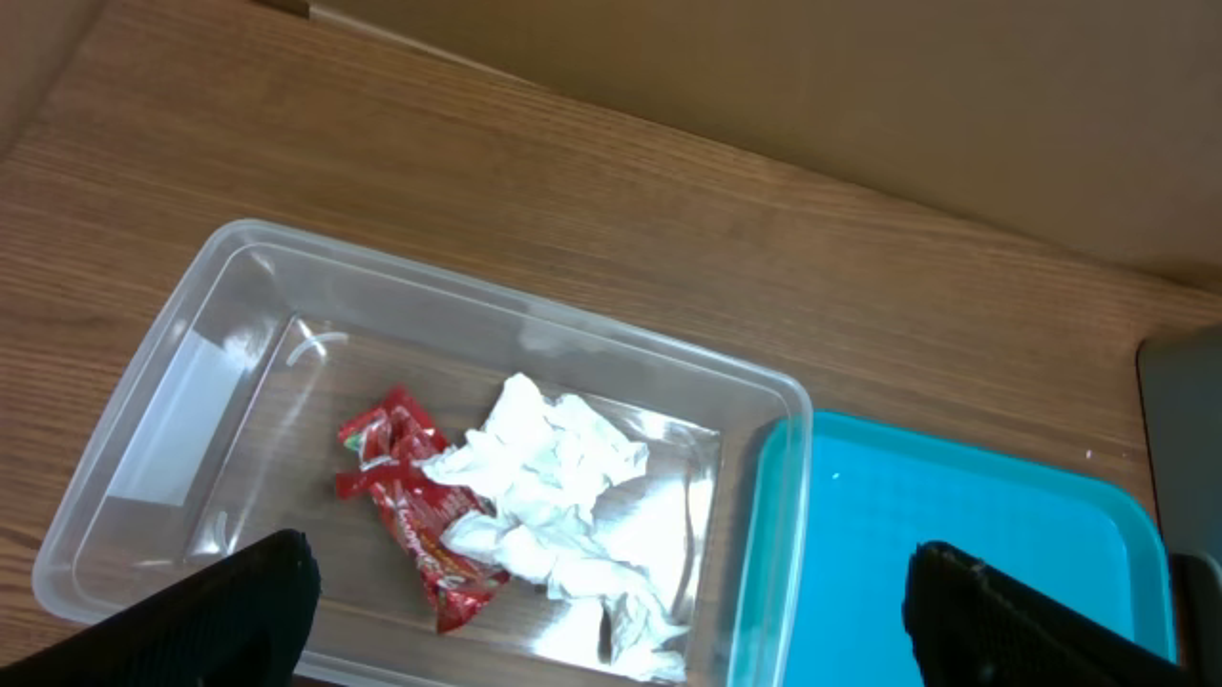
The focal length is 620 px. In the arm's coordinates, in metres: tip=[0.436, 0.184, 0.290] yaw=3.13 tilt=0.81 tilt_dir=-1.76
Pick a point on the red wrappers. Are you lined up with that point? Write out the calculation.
Red wrappers: at (413, 506)
Where the gripper would land if lowered vertically: (519, 563)
Error right in the picture ≈ -0.059 m
Error up in the picture ≈ 0.028 m
Picture right, in the arm's axes = (cos(yaw), sin(yaw)) = (cos(3.13), sin(3.13)) = (-1.000, 0.012)
Picture up, in the arm's axes = (-sin(yaw), cos(yaw)) = (-0.012, -1.000)
Move = error right × picture right + error up × picture up = -0.059 × (-1.000, 0.012) + 0.028 × (-0.012, -1.000) = (0.059, -0.029) m
Target = tip + move = (0.436, 0.184) + (0.059, -0.029) = (0.495, 0.155) m
Distance to move = √(0.059² + (-0.029)²) = 0.066 m
Lined up (within 0.02 m)? 0.066 ≥ 0.02, so no
